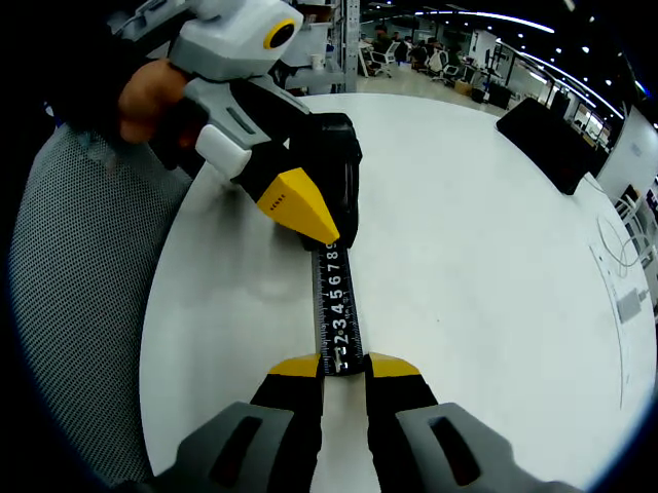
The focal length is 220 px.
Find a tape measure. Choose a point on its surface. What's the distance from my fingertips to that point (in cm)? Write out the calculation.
Where the fingertips would meet: pixel (344, 352), depth ≈ 12.5 cm
Tape measure: pixel (341, 351), depth ≈ 11.4 cm
Ahead = object depth - fingertip depth = 11.4 - 12.5 = -1.1 cm
Right of the fingertips ≈ -0.2 cm
Down from the fingertips ≈ -0.6 cm
Straight-line distance = sqrt(ahead^2 + right^2 + down^2) = sqrt((-1.1)^2 + (-0.2)^2 + (-0.6)^2) = 1.3 cm
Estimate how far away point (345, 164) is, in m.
0.122
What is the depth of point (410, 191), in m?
0.206
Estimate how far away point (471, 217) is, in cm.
18.8
